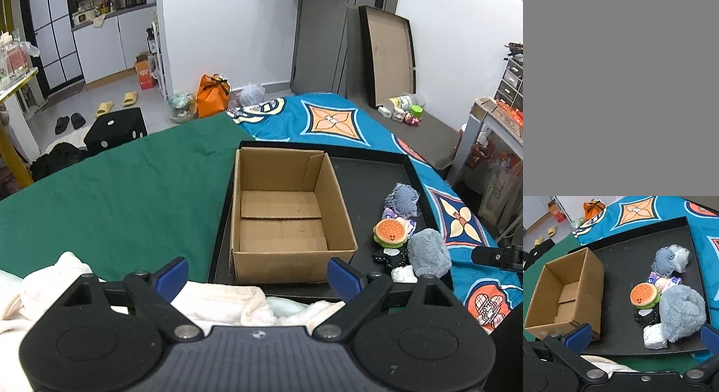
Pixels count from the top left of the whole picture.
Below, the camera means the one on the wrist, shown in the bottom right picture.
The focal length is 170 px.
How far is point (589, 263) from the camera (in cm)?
36.8
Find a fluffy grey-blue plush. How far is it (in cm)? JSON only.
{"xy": [681, 313], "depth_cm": 24.5}
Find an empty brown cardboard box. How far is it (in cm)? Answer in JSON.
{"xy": [568, 293], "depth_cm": 44.6}
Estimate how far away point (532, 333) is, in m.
0.296
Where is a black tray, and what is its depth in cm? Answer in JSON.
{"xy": [625, 256], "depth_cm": 46.7}
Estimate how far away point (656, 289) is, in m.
0.323
